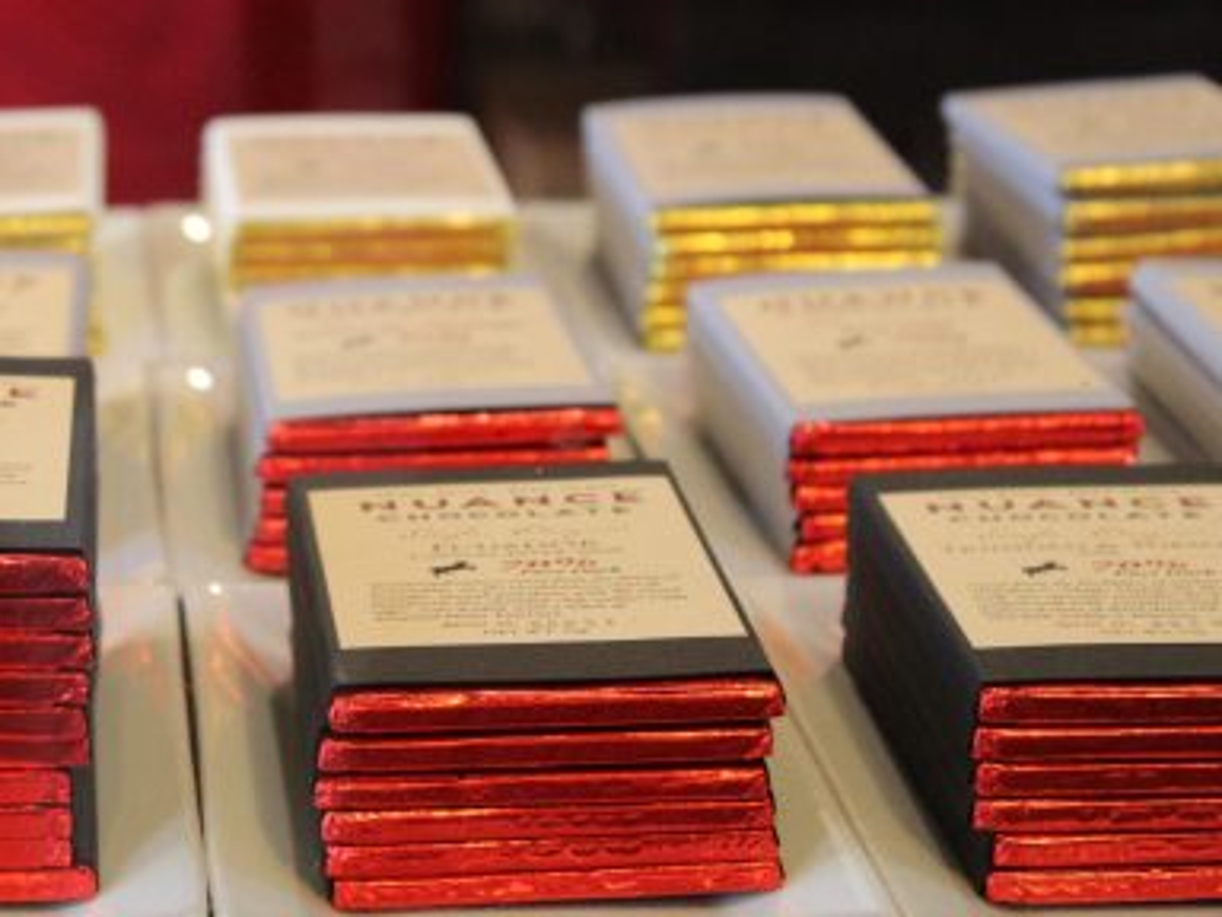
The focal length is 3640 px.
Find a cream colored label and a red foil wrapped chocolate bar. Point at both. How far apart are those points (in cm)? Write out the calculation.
Cream colored label: at (517, 565), depth ≈ 62.0 cm
Red foil wrapped chocolate bar: at (555, 708), depth ≈ 59.1 cm
Difference in the image plane ≈ 2.1 cm
Depth difference = 62.0 - 59.1 = 2.9 cm
Total distance = √(difference in the image plane² + depth difference²) = √(2.1² + 2.9²) = 3.6 cm
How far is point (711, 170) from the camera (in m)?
0.825
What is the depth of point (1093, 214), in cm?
79.9
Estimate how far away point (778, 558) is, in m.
0.706
